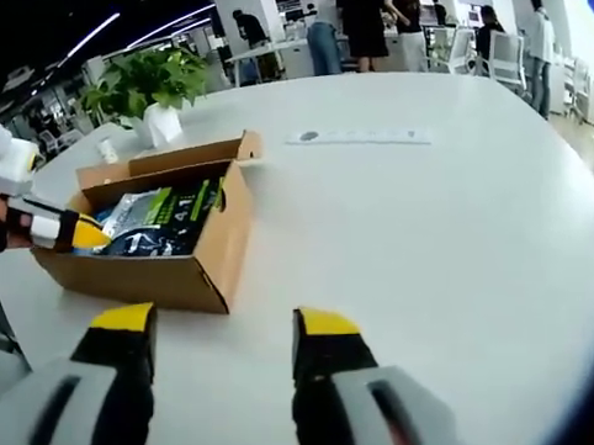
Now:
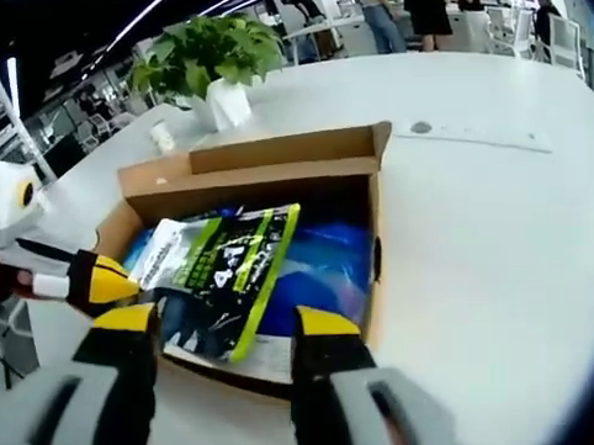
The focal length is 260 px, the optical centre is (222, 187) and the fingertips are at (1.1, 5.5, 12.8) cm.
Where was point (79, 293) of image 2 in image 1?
[65, 237]
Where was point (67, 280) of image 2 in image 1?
[58, 224]
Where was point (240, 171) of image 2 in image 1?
[159, 172]
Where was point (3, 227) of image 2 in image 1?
[17, 180]
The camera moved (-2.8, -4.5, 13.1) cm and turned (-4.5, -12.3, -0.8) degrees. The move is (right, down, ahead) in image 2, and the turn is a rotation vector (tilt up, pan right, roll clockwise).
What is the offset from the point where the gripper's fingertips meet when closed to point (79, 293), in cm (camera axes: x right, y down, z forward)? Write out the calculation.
Same point in image 1: (65, 237)
Lens distortion: too large to triangulate
Estimated depth ~ 18.0 cm
Right of the camera ~ -11.9 cm
Down from the camera ~ 8.9 cm
From the fingertips = (right, down, depth) - fingertips = (-11.9, 8.9, 18.0) - (1.1, 5.5, 12.8) = (-13.0, 3.4, 5.2) cm
Between the fingers? no
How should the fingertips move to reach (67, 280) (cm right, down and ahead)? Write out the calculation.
Same point in image 1: (58, 224)
Lens distortion: too large to triangulate
Estimated depth ~ 17.3 cm
Right of the camera ~ -12.5 cm
Down from the camera ~ 7.5 cm
From the fingertips = (right, down, depth) - fingertips = (-12.5, 7.5, 17.3) - (1.1, 5.5, 12.8) = (-13.6, 2.0, 4.5) cm
Between the fingers? no
